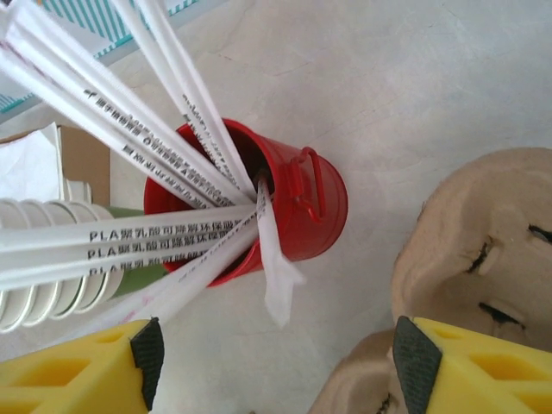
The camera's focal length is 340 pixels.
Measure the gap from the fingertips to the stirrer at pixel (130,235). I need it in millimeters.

~130 mm

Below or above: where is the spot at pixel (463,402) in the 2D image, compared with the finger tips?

below

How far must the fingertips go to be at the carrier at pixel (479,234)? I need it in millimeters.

~127 mm

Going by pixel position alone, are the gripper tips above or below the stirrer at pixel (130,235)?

below

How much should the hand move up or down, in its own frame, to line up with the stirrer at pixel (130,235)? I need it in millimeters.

down by 27 mm

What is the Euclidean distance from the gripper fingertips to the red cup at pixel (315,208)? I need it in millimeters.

~110 mm

